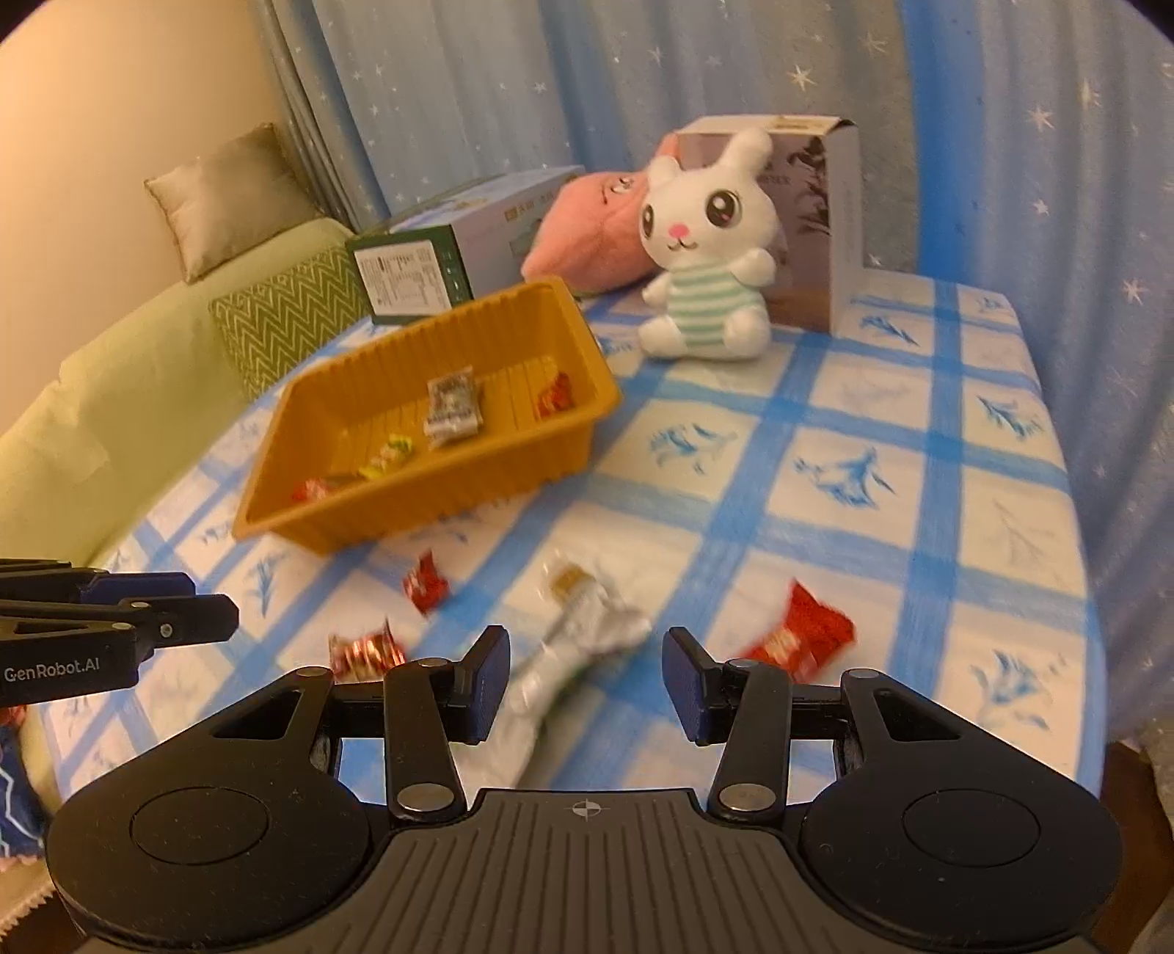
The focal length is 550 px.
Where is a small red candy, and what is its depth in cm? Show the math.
Location: (425, 583)
Edges: (412, 566), (442, 603)
Apparent size = √((442 − 412)² + (603 − 566)²) = 48 px
Actual size ≈ 2.9 cm
Distance = focal length × actual size / apparent size = 550 × 2.9 / 48 = 33.2 cm
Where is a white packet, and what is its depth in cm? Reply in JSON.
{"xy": [580, 646], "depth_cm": 25.6}
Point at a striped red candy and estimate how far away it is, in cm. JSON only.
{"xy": [365, 651], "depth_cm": 28.9}
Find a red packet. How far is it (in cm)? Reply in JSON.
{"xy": [797, 635], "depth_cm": 22.3}
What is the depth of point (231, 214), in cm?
111.0
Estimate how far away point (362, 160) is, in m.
1.17
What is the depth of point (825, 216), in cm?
36.7
